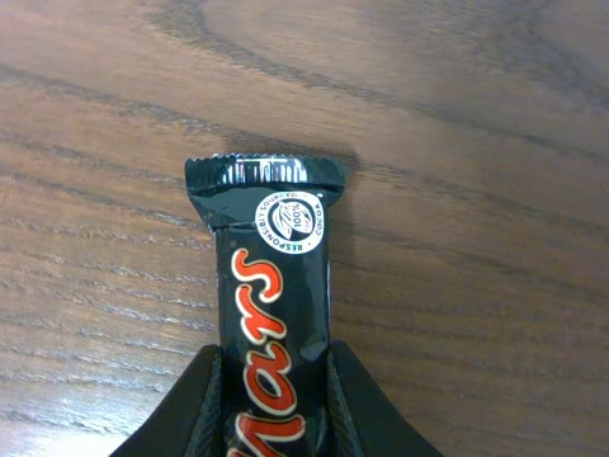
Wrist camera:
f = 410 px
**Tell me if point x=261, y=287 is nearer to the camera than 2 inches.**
No.

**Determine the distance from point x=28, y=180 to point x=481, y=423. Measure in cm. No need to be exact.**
Looks like 13 centimeters.

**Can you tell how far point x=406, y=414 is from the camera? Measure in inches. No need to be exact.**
Roughly 4 inches from the viewpoint.

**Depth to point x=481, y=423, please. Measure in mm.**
Estimated at 99 millimeters.

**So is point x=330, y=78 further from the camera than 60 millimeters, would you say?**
Yes.

